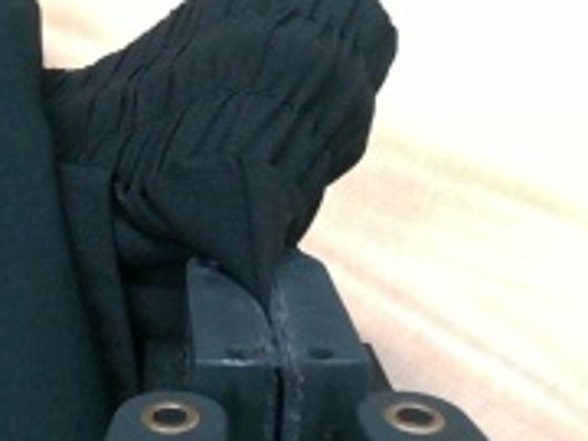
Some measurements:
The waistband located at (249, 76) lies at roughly 5.2 in from the camera.
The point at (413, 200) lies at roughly 8.2 in from the camera.
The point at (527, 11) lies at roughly 9.9 in from the camera.
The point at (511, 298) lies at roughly 7.6 in from the camera.
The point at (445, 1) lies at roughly 10.0 in from the camera.
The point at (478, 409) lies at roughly 6.9 in from the camera.
